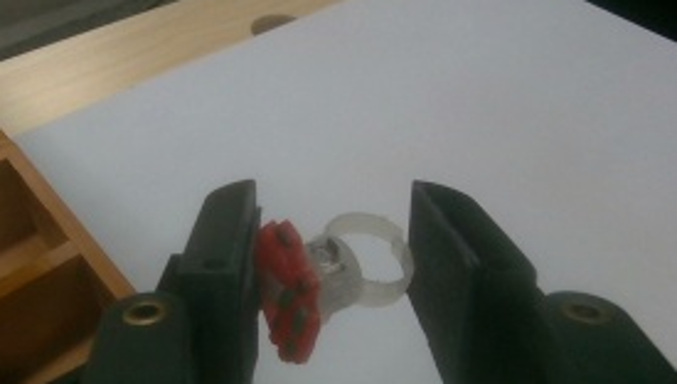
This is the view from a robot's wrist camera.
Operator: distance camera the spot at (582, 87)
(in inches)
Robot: 16.2 in
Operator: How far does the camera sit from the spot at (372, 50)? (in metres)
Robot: 0.397 m
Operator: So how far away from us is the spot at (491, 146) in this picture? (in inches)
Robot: 13.7 in
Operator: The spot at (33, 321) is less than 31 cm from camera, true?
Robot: Yes
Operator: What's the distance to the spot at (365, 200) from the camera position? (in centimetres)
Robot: 29.9 cm
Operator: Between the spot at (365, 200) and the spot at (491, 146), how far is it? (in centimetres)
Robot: 10.1 cm
